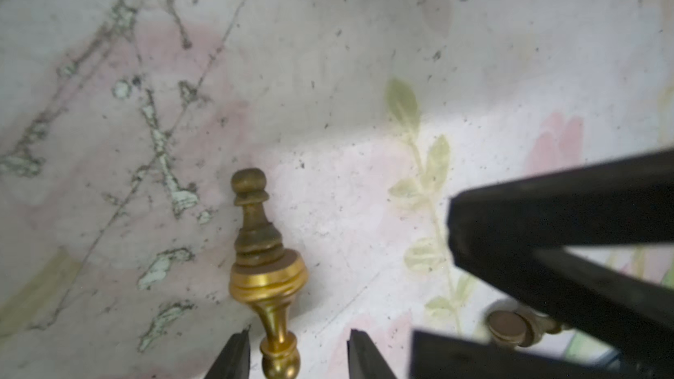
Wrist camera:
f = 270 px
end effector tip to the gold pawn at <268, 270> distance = 3.3 centimeters
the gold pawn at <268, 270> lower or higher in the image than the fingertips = higher
